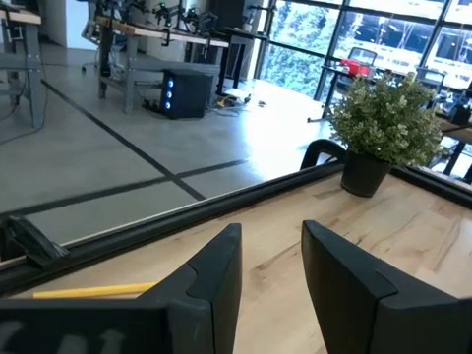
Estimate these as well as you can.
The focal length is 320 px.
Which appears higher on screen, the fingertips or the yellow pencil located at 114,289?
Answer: The fingertips
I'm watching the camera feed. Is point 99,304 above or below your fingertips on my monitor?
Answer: Below
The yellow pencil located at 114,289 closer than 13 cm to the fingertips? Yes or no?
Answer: No
